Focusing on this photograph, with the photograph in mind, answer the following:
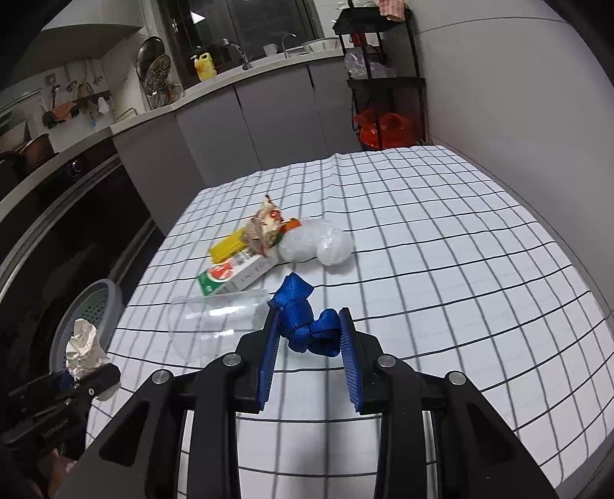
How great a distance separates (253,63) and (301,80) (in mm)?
625

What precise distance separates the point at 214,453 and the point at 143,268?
0.87 metres

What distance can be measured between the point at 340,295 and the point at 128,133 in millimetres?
970

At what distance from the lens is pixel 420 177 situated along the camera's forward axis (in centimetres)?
38.5

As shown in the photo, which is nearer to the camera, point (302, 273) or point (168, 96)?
point (302, 273)

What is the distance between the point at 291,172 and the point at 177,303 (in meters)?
0.39

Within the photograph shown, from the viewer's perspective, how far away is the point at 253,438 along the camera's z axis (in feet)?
0.49

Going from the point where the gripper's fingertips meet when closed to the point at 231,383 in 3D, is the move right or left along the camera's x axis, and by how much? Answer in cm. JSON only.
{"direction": "left", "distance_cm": 2.7}

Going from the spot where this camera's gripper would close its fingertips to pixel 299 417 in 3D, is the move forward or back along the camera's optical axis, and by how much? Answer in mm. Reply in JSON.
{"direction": "forward", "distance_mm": 30}

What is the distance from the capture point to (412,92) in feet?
2.10

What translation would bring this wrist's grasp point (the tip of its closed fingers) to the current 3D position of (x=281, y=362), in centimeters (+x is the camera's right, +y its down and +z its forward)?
(-2.6, 5.5, 7.2)

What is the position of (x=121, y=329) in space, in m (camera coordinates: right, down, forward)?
(-0.301, 0.107, 0.278)

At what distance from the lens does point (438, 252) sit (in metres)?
0.25

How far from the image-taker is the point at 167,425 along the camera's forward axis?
0.05m

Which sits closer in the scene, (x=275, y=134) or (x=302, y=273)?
(x=302, y=273)

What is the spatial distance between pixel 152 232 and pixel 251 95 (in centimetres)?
76.2

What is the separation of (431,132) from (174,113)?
119.9 cm

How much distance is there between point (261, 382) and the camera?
2.77 inches

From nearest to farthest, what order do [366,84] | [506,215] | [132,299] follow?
[506,215], [132,299], [366,84]

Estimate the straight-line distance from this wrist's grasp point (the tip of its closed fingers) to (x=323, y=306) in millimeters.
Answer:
109

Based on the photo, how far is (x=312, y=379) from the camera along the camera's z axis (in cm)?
18.3

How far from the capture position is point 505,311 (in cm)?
17.0

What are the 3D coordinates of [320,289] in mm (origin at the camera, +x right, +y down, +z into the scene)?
(13, 30, 254)

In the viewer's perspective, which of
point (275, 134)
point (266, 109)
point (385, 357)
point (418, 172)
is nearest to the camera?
point (385, 357)

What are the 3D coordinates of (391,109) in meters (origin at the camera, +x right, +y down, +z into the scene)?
(0.400, -0.737, 0.918)

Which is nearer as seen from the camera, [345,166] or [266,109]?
[345,166]

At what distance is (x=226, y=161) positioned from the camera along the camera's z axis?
3.680 feet
